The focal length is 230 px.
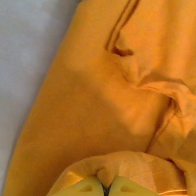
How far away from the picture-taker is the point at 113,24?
0.139 m

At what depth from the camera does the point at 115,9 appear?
13.9 cm

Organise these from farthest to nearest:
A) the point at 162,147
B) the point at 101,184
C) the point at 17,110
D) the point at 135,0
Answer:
the point at 162,147
the point at 135,0
the point at 17,110
the point at 101,184

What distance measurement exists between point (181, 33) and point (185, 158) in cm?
10.4

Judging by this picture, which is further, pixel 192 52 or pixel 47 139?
pixel 192 52

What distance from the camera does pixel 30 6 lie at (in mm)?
116

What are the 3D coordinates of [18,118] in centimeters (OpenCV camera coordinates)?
(-4.0, 1.1, 11.9)

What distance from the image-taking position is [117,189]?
0.261 feet

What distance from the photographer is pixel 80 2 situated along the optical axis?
5.05 inches

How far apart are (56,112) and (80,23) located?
0.050m

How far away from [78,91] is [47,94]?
1.8cm

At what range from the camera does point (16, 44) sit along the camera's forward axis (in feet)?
0.373

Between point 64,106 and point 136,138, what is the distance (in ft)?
0.201

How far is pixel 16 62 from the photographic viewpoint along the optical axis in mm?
115

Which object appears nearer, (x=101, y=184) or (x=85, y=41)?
(x=101, y=184)

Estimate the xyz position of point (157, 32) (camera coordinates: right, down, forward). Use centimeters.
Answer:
(4.1, -4.5, 15.9)

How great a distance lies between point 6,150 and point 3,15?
0.065m

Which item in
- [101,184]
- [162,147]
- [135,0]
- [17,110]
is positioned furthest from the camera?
[162,147]

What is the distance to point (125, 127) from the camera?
15.5 centimetres

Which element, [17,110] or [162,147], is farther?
[162,147]

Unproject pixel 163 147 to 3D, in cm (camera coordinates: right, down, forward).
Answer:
(5.0, 3.7, 17.3)

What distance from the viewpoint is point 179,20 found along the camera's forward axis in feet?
0.538

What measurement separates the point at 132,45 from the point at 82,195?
100 mm
